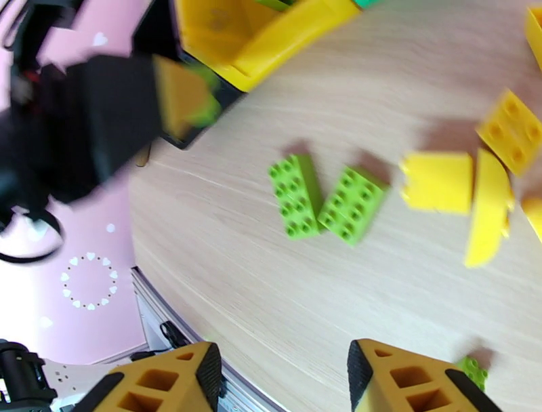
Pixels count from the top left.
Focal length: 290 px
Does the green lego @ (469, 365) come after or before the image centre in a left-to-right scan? after
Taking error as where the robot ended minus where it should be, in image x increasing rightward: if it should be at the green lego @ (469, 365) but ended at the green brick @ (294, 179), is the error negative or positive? negative
